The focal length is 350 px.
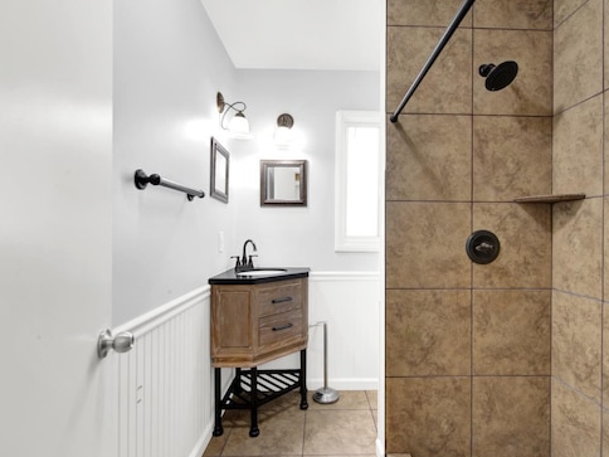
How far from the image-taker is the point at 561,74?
154 cm

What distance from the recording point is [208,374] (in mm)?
2040

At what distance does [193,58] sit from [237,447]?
6.89 feet

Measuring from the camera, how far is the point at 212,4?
1970mm

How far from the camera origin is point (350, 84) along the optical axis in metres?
2.71

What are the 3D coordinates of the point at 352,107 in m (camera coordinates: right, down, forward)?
(0.39, -0.95, 2.71)

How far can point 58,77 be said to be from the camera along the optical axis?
64 cm

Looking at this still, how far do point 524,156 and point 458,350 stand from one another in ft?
3.22

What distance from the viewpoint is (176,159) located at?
163 cm

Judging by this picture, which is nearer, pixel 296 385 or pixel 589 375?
pixel 589 375

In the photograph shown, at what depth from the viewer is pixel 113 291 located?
3.66 feet

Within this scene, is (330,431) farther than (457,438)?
Yes

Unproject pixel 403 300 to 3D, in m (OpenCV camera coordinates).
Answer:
(0.48, 0.34, 1.64)

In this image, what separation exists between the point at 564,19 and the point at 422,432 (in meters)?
2.04

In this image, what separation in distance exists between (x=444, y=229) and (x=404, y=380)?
2.46 ft

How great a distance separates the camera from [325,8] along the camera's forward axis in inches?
77.3

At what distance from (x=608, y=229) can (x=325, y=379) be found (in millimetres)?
1958

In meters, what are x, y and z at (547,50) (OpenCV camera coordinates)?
(1.17, -0.85, 1.61)

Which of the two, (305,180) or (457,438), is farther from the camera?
(305,180)

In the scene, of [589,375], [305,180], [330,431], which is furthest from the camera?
[305,180]

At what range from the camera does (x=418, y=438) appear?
162cm

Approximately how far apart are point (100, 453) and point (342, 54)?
99.5 inches

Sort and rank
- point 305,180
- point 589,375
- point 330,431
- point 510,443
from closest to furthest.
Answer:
point 589,375
point 510,443
point 330,431
point 305,180
